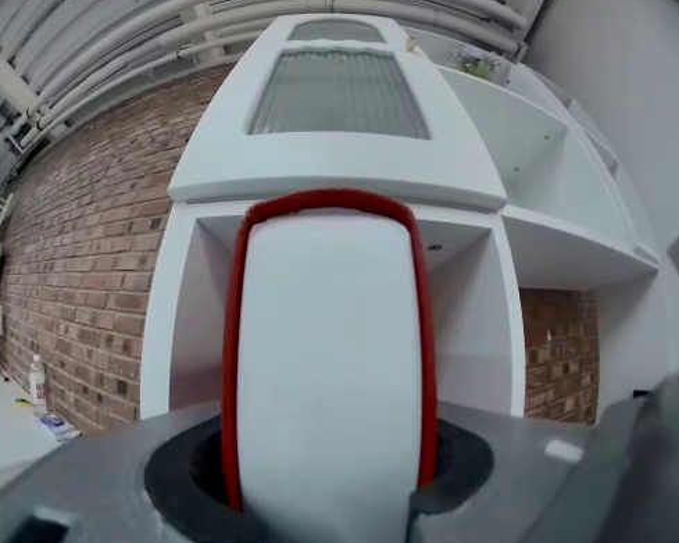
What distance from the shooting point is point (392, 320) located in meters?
0.07

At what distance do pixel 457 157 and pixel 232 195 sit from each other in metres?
0.20

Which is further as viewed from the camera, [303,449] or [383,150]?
[383,150]

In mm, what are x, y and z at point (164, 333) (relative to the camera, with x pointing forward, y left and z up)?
(118, 127, -43)

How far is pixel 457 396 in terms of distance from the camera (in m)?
0.18

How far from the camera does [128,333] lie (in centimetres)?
38.0

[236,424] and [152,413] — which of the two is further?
[152,413]

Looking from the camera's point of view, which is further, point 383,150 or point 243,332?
point 383,150

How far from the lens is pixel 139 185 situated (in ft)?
1.74

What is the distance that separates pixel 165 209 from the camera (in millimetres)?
498

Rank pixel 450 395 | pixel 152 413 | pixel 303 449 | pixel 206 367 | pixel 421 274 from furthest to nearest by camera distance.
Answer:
pixel 450 395 > pixel 206 367 > pixel 152 413 > pixel 421 274 > pixel 303 449

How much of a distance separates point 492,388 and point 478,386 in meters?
0.02

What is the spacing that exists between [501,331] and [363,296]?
0.492ft

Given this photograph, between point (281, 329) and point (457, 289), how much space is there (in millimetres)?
211

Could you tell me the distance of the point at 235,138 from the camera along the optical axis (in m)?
0.16

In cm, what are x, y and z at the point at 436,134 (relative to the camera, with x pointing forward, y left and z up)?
(17.7, -9.4, 13.3)

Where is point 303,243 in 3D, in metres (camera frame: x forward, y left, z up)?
(0.072, 0.012, 0.010)

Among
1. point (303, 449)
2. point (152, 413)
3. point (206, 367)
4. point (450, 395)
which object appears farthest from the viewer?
point (450, 395)

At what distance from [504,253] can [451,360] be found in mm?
126

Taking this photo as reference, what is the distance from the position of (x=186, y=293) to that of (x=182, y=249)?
0.118ft

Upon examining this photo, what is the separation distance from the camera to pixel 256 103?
0.19 m

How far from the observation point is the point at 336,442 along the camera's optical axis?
54 millimetres

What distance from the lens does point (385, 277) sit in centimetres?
7.1
